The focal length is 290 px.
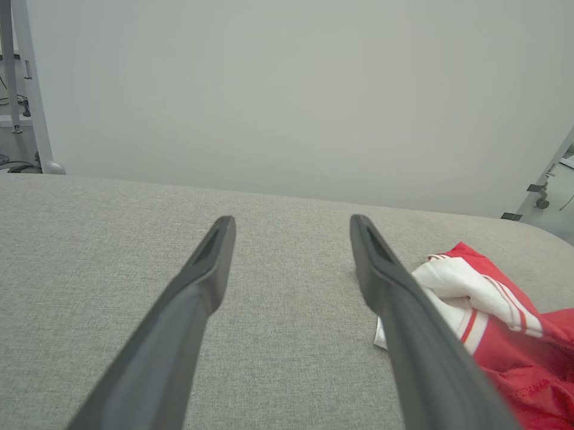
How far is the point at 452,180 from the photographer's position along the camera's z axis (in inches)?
28.79

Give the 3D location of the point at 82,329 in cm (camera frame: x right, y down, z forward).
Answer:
(-15.1, 8.5, 21.0)

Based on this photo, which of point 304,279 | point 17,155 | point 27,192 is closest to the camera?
point 304,279

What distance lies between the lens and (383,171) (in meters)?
0.70

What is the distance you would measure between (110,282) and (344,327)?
0.21 m

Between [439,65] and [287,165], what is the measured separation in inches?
14.61

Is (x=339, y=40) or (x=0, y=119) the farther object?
(x=0, y=119)

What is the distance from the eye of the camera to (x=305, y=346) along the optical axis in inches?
9.33

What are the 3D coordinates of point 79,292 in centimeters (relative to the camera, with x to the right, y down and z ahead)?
(-17.1, 6.5, 23.5)

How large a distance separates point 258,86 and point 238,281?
17.22 inches

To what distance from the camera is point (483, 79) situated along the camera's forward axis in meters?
0.60

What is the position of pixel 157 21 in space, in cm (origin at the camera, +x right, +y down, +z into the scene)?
(-23.4, -35.0, 50.0)

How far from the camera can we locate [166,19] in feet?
1.64

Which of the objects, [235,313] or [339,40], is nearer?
[235,313]

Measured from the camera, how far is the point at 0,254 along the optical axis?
0.25m

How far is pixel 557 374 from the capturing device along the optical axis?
0.21m

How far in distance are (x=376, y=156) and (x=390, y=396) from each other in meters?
0.55

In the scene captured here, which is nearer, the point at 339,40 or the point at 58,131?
the point at 339,40

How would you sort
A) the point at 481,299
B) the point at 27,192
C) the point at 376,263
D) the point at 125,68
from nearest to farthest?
the point at 376,263 → the point at 481,299 → the point at 27,192 → the point at 125,68

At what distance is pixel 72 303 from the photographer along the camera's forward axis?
22.6cm

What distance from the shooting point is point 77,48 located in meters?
0.51

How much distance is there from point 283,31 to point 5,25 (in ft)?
3.98

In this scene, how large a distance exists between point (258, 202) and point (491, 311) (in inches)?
11.77
